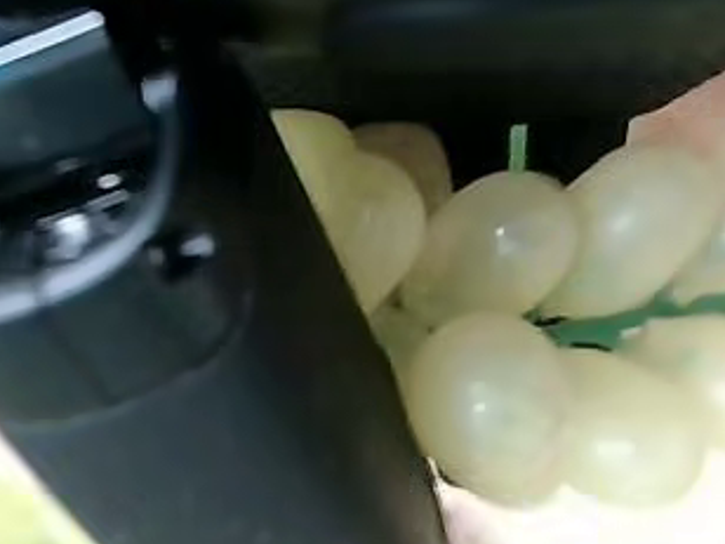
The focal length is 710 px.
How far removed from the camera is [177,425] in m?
0.055

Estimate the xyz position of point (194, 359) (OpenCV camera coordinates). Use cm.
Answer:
(-1.3, 0.7, 5.2)

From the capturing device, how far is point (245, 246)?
53mm

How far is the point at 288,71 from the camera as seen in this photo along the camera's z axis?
0.223 ft

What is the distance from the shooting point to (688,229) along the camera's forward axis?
91 millimetres

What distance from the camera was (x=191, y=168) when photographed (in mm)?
49

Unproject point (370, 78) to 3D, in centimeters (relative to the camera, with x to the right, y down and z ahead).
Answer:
(0.1, -1.9, 7.1)

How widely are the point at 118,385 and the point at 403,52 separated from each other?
1.36 inches

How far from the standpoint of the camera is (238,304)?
0.052 metres

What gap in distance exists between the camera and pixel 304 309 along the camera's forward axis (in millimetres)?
60

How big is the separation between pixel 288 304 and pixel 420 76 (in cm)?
2.7

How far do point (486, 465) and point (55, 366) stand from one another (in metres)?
0.049

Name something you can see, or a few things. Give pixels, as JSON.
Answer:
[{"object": "grapes", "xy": [632, 321]}]

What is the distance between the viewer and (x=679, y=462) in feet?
0.262
